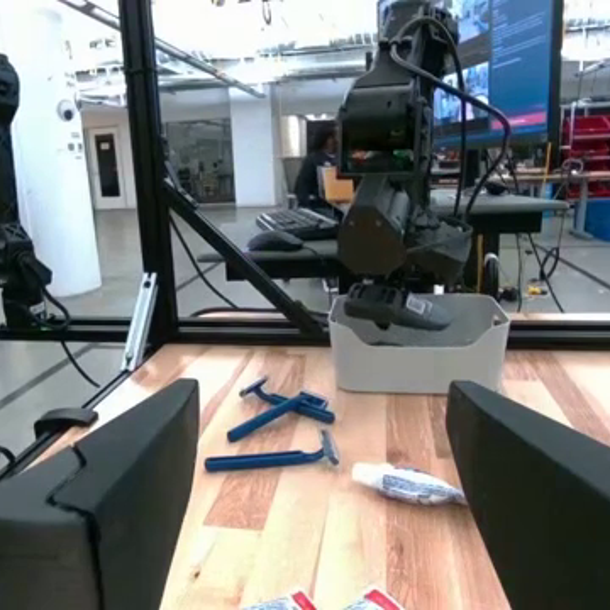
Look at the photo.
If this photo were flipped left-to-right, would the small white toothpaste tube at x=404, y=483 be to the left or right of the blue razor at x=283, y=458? left
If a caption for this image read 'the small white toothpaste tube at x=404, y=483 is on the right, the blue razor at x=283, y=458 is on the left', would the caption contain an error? no
